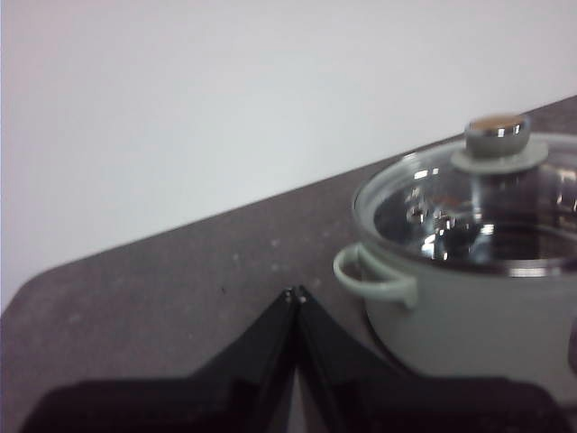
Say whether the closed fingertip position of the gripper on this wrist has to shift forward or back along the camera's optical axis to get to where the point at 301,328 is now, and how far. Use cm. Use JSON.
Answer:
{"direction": "back", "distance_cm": 3.0}

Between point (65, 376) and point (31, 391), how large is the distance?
0.127 feet

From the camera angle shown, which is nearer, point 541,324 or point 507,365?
point 541,324

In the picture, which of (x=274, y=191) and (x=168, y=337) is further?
(x=274, y=191)

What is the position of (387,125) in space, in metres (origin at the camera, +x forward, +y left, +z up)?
(0.876, -0.197, 0.195)

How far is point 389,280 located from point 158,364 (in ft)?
0.980

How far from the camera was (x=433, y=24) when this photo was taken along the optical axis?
817mm

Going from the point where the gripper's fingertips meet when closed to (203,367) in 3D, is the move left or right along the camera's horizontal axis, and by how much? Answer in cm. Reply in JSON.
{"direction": "left", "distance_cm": 1.9}

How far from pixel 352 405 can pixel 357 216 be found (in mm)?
304

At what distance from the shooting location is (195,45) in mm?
708

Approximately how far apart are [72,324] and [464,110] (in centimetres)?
86.3

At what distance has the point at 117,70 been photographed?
0.689 metres

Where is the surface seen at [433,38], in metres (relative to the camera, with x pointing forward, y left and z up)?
(0.829, -0.278, 0.360)

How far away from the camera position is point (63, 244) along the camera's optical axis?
0.769m

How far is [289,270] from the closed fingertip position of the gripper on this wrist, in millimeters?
447

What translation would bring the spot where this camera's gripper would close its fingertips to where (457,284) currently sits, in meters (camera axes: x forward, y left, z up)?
(0.133, -0.105, -0.017)

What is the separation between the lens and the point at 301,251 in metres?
0.617

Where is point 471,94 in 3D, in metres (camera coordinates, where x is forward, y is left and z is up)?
(0.906, -0.387, 0.271)

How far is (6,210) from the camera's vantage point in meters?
0.720

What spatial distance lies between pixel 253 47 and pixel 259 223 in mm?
316

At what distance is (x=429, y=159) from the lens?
1.437ft

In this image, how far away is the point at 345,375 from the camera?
7.8 cm

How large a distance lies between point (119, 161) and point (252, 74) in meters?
0.289

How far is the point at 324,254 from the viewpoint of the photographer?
1.937ft

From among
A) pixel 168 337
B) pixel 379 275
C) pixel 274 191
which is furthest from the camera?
pixel 274 191

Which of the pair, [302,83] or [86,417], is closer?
[86,417]

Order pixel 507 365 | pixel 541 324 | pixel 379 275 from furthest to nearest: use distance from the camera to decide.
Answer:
pixel 379 275 > pixel 507 365 > pixel 541 324
